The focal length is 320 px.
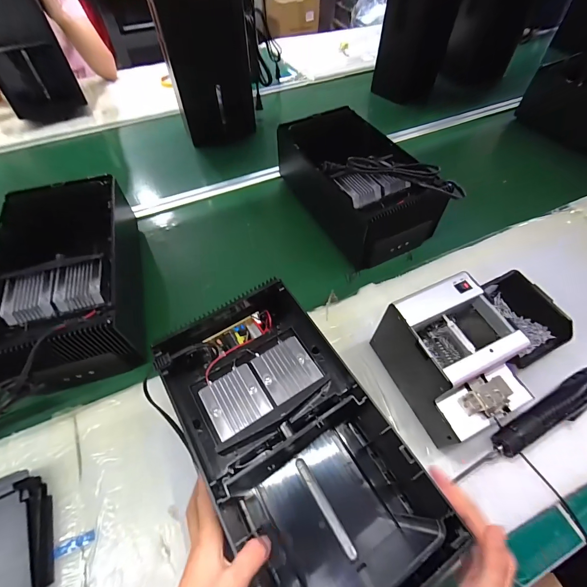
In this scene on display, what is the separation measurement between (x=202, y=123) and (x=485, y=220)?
93.2 centimetres

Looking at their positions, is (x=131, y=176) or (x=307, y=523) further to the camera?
(x=131, y=176)

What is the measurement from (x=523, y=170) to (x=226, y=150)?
0.892 m

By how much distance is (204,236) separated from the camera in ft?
2.338

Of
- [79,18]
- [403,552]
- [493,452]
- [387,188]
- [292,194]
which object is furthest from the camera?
[79,18]

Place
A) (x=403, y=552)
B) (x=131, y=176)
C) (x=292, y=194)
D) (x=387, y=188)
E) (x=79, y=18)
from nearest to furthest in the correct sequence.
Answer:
1. (x=403, y=552)
2. (x=387, y=188)
3. (x=292, y=194)
4. (x=131, y=176)
5. (x=79, y=18)

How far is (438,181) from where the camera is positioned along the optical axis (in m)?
0.596

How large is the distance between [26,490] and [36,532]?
0.169ft

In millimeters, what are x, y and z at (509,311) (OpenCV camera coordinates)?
(384, 32, 563)

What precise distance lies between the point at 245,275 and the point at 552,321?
544 millimetres

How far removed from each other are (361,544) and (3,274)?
0.648 meters

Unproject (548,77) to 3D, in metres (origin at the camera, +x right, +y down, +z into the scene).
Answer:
(0.692, -0.585, 0.857)

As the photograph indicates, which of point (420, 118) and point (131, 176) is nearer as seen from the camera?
point (131, 176)

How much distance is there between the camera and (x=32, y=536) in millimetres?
382

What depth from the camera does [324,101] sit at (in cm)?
115.1

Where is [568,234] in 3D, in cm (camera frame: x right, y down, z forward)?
(58.6, -12.7, 67.5)

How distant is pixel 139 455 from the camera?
1.462 ft

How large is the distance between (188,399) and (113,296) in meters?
0.192

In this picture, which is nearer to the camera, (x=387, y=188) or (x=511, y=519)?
(x=511, y=519)

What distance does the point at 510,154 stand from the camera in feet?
3.173

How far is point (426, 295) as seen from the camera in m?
0.427

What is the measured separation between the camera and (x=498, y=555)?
28.1 cm

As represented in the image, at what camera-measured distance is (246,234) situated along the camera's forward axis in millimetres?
724
